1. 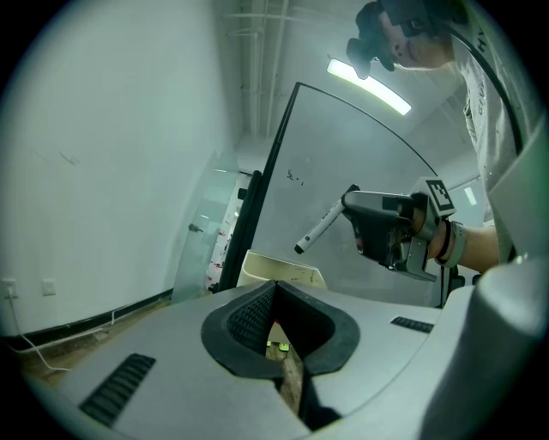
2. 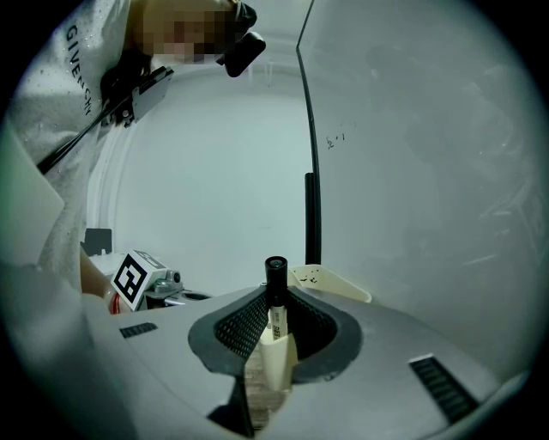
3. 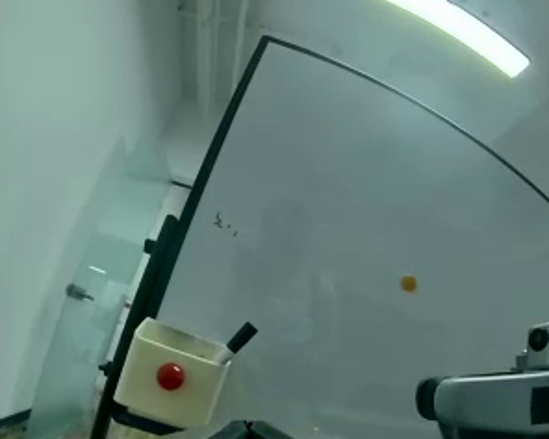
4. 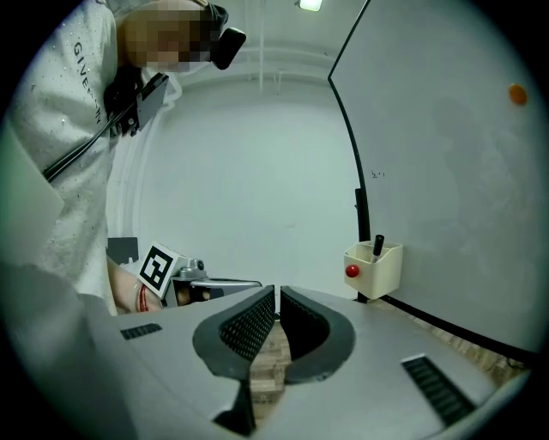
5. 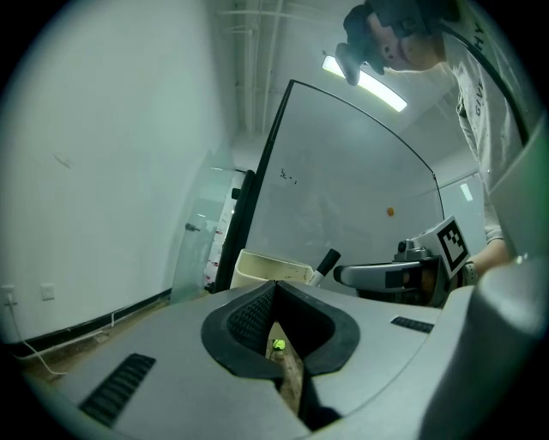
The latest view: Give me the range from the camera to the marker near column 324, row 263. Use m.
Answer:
Estimated at 0.17m.
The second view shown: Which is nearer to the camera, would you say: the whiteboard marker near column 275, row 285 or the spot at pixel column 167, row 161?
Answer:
That's the whiteboard marker near column 275, row 285.
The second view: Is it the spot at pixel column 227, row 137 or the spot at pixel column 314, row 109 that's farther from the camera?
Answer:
The farther one is the spot at pixel column 227, row 137.
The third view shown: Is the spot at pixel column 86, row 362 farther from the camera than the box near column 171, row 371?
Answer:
yes
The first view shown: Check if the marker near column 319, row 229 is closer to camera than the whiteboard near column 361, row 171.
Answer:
yes
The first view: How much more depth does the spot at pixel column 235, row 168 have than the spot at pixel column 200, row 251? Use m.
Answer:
The spot at pixel column 235, row 168 sits 0.64m further back.
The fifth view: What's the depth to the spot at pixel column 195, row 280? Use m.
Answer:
1.94m.
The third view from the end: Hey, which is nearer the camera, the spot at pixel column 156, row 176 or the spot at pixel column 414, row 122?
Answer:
That would be the spot at pixel column 414, row 122.
